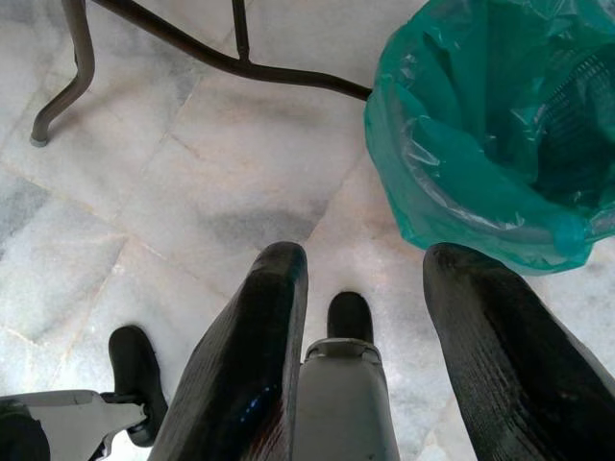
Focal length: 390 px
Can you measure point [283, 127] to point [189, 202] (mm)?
210 mm
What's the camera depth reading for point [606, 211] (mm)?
347 mm
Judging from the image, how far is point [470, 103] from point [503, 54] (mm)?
65 mm
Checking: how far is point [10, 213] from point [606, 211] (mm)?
895 mm
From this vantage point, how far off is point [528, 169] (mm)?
556 mm
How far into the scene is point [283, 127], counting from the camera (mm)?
676 mm
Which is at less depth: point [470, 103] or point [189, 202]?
point [470, 103]
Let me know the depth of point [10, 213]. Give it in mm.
711 mm
